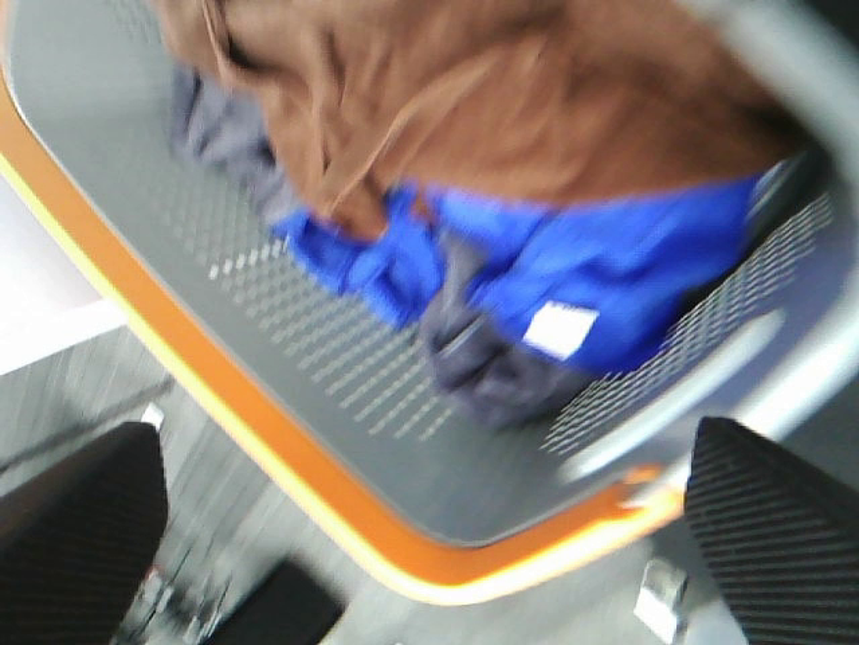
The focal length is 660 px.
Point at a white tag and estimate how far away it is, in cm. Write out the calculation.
Position in the image: (560, 329)
Endpoints: (534, 314), (585, 339)
Apparent span = sqrt((585 - 534)**2 + (339 - 314)**2) = 57 px
Physical span ~ 2.9 cm
Distance from the camera = focal length * physical span / apparent span = 660 * 2.9 / 57 = 33.6 cm
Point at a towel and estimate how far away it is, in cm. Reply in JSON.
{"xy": [537, 94], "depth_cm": 31.1}
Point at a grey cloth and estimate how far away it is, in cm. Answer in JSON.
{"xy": [483, 370], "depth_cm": 39.0}
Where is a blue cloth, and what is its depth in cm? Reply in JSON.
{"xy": [618, 269], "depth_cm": 32.5}
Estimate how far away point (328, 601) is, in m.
1.87
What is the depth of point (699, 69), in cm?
28.0
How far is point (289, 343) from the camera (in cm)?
36.3
